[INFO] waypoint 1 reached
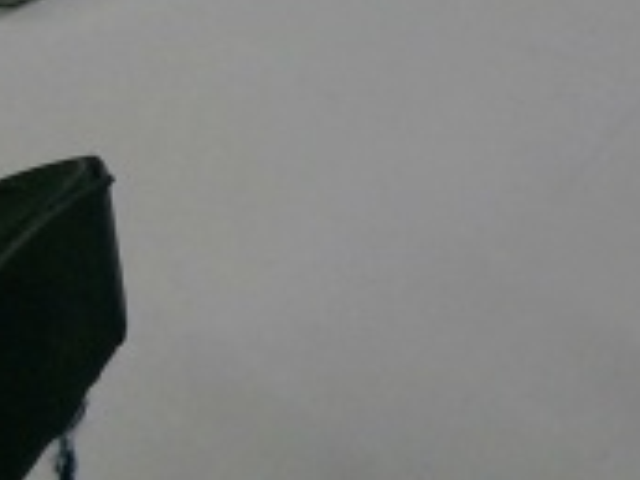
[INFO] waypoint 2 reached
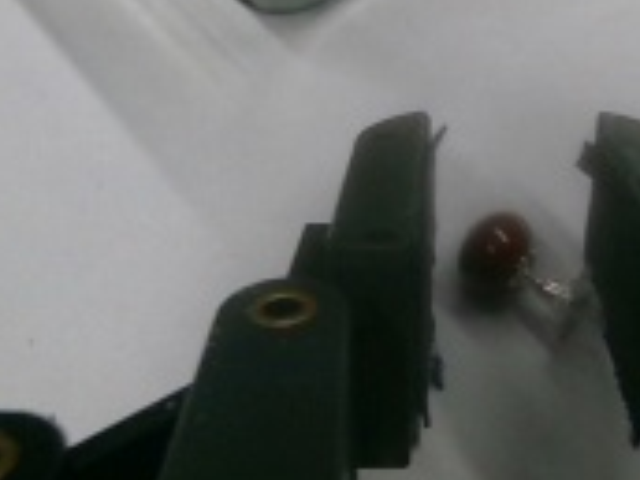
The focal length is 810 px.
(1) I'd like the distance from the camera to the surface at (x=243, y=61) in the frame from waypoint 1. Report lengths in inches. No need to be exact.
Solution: 11 inches.
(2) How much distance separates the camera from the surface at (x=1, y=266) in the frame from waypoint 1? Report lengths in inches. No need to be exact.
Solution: 3 inches.
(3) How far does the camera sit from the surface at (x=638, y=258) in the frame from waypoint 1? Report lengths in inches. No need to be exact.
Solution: 8 inches.
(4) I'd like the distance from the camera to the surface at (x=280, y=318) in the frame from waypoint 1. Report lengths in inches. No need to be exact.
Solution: 8 inches.
